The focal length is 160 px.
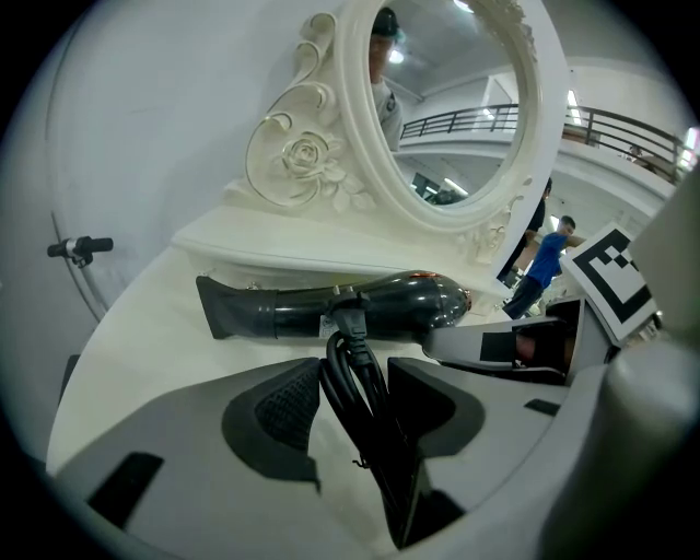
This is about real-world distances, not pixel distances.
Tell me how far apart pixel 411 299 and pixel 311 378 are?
95 millimetres

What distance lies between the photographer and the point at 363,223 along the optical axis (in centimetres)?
28.5

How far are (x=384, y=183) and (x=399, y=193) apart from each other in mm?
32

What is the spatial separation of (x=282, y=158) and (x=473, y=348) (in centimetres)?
28.9

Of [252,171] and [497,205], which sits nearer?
[252,171]

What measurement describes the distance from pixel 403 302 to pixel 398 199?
8.15 inches

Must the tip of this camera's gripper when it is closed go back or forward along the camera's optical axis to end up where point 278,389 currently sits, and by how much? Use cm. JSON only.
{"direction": "back", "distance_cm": 5.6}

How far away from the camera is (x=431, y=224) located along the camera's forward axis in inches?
11.98

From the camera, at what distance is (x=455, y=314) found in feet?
0.441

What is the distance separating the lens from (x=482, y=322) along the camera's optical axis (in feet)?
1.260

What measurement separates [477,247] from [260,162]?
0.525 metres

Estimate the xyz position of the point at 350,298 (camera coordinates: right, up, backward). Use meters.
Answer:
(0.000, -0.012, -0.104)

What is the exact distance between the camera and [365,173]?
23.1 cm

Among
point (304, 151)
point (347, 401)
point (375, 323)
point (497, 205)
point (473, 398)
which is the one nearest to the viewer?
point (473, 398)

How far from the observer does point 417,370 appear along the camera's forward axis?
70mm

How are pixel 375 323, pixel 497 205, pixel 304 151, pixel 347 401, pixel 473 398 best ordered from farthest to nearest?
pixel 497 205, pixel 304 151, pixel 375 323, pixel 347 401, pixel 473 398

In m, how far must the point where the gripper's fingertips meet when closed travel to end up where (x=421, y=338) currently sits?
0.059

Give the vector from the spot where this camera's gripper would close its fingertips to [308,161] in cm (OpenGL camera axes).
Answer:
(-6.4, 21.1, -8.2)

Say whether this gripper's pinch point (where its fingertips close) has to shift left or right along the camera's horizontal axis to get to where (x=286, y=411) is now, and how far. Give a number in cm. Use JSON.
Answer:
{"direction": "left", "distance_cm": 3.6}

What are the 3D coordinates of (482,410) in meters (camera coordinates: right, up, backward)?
(0.041, -0.042, -0.035)

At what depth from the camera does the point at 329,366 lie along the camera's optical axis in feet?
0.298

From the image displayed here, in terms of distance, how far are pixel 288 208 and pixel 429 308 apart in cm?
23.6

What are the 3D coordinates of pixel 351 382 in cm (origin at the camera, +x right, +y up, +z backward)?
(0.0, -6.1, -8.8)

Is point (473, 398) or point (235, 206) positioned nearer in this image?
point (473, 398)

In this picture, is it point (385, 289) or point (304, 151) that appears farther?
point (304, 151)

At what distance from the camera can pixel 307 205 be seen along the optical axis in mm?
243

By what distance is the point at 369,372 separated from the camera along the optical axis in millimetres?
92
